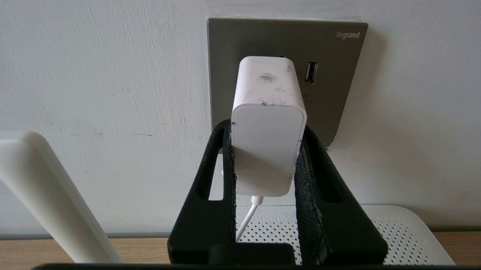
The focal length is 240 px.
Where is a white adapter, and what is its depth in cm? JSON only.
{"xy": [267, 142], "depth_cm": 10.6}
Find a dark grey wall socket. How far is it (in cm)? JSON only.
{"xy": [338, 75], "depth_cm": 14.9}
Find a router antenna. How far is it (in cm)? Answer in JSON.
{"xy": [49, 198], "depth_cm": 6.6}
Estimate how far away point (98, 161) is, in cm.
19.5
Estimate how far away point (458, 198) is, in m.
0.230
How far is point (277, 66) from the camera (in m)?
0.126
